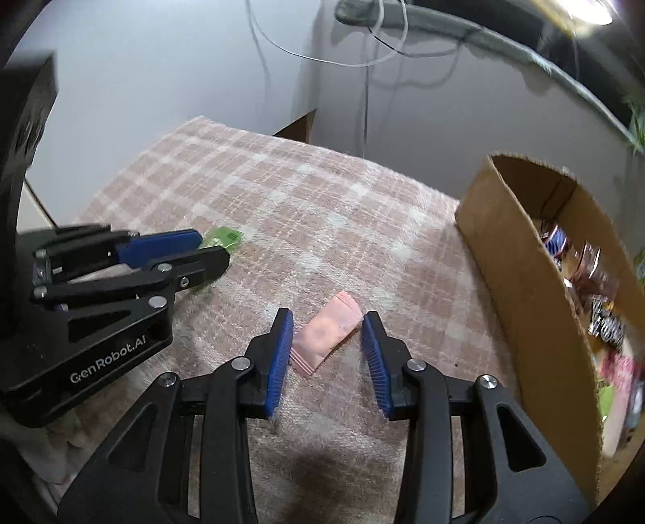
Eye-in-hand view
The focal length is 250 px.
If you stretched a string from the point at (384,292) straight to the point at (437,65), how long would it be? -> About 51.8 centimetres
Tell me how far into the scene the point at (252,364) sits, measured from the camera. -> About 7.8 centimetres
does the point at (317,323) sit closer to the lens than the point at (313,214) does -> Yes
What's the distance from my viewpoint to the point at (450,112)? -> About 43.3 centimetres
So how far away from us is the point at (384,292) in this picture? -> About 13.8 centimetres
